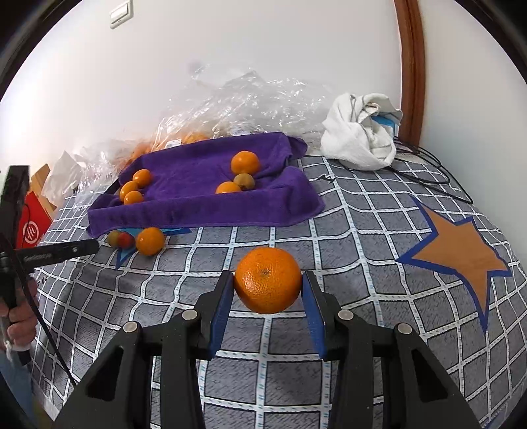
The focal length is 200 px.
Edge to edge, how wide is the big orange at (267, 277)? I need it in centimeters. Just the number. 3.8
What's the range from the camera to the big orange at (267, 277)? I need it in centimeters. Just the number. 10.7
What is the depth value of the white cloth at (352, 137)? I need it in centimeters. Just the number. 26.4
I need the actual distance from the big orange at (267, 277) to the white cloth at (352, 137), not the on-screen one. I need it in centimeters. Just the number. 25.6
